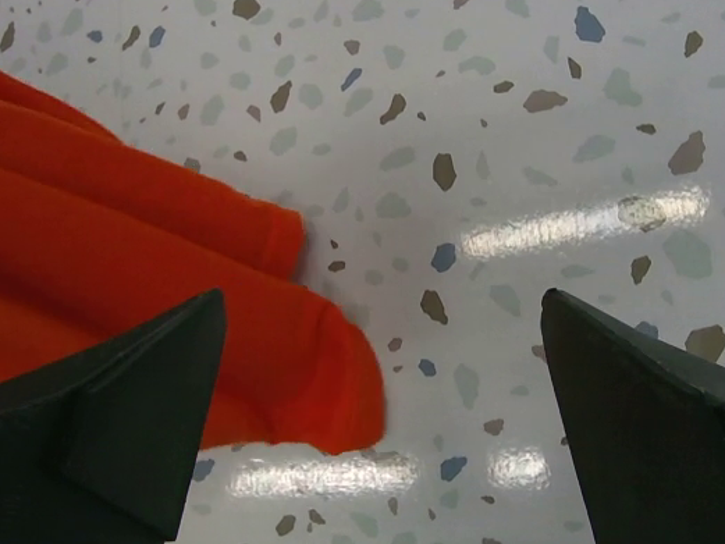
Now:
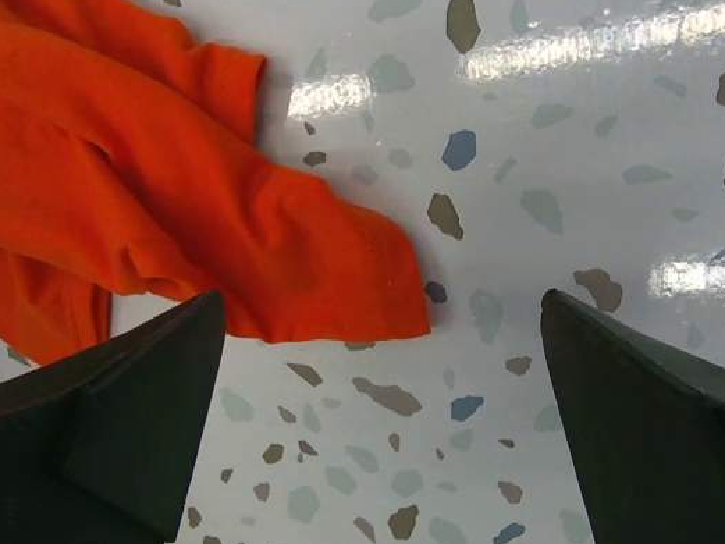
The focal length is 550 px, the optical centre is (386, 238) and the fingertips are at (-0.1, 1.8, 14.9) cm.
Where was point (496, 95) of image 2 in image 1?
[468, 219]
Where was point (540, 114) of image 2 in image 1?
[500, 232]
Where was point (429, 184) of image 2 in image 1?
[421, 283]
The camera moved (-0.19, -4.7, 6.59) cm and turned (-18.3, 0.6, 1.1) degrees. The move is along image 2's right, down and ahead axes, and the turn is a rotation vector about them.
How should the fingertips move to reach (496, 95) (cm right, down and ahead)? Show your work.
Match in image 1: (468, 219)
Lens distortion: small
With the camera's turn undone = (468, 219) rotated by (18.3, -0.6, -1.1) degrees = (465, 33)
Parallax in y = 33 - 95 = -62 px
Pixels from centre = 33 - 238 = -205 px
Depth = (focal length * move down - pixels from centre * move ahead) / parallax = (550 * (-4.7) - (-205) * 6.59) / (-62) = (-2585 - (-1350.95)) / (-62) = -1234.05 / (-62) = 19.9 cm
Right of the camera = (x - centre x) * depth / focal length = (496 - 386) * 19.9 / 550 = 4.0 cm
Down from the camera = (y - centre y) * depth / focal length = (95 - 238) * 19.9 / 550 = -5.2 cm
Offset = (right, down, depth) - fingertips = (4.0, -5.2, 19.9) - (-0.1, 1.8, 14.9) = (4.1, -7.0, 5.0) cm
Between the fingers? no
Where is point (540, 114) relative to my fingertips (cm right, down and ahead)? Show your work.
Match in image 1: (500, 232)
Lens distortion: small
With the camera's turn undone = (500, 232) rotated by (18.3, -0.6, -1.1) degrees = (498, 47)
Parallax in y = 47 - 114 = -67 px
Pixels from centre = 47 - 238 = -191 px
Depth = (focal length * move down - pixels from centre * move ahead) / parallax = (550 * (-4.7) - (-191) * 6.59) / (-67) = (-2585 - (-1258.69)) / (-67) = -1326.31 / (-67) = 19.8 cm
Right of the camera = (x - centre x) * depth / focal length = (540 - 386) * 19.8 / 550 = 5.5 cm
Down from the camera = (y - centre y) * depth / focal length = (114 - 238) * 19.8 / 550 = -4.5 cm
Offset = (right, down, depth) - fingertips = (5.5, -4.5, 19.8) - (-0.1, 1.8, 14.9) = (5.6, -6.3, 4.9) cm
Between the fingers? no
